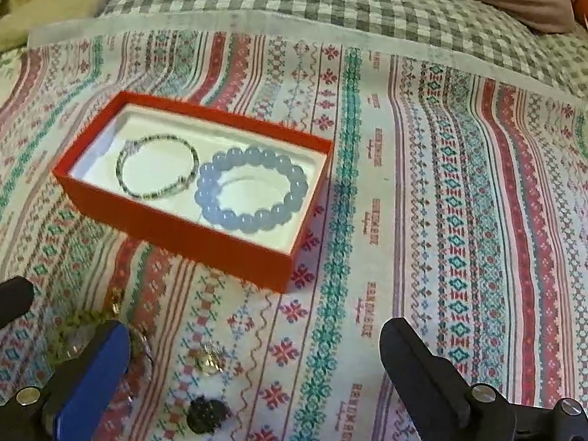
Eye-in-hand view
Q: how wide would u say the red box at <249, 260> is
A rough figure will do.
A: Approximately 0.10 m
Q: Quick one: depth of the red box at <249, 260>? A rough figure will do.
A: Approximately 0.20 m
